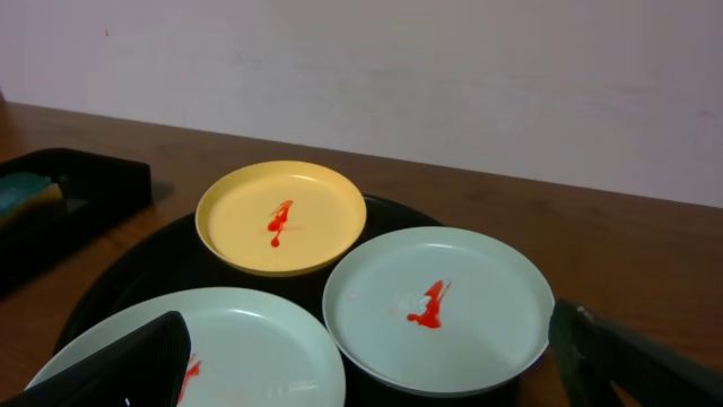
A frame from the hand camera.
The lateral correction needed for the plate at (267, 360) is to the left.
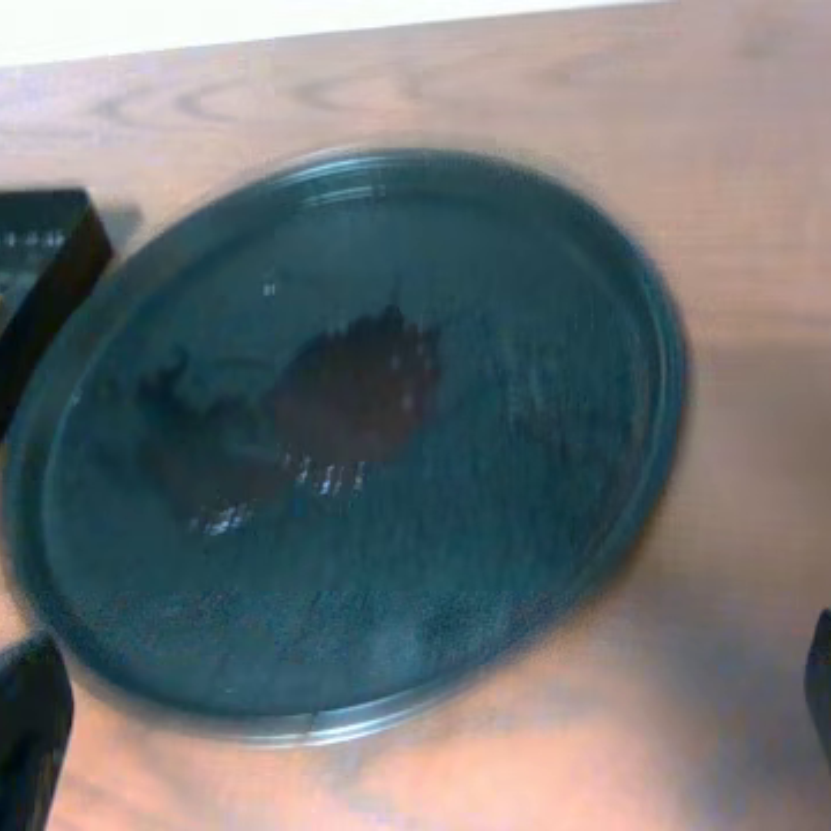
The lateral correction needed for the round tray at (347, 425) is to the left.
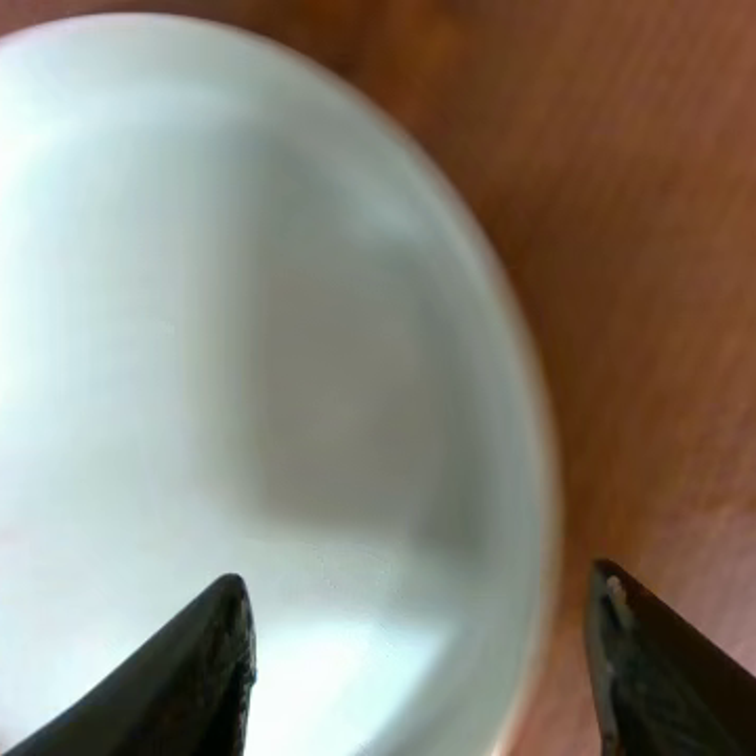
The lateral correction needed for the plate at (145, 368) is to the left.
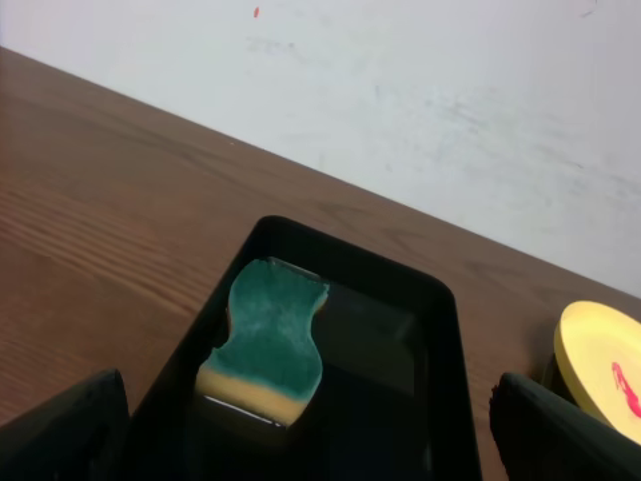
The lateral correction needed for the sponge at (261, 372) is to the left.
